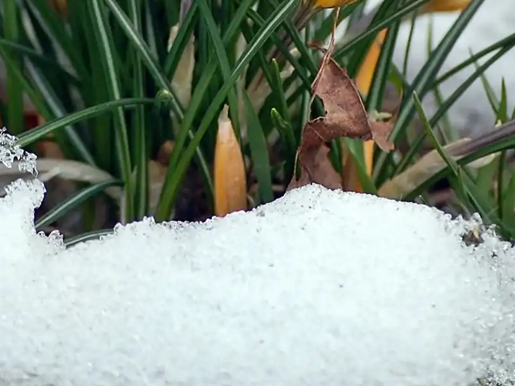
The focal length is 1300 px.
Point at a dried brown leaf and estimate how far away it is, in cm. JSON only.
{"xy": [329, 125], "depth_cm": 23.5}
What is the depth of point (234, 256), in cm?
22.6
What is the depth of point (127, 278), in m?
0.224
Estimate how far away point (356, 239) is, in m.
0.226
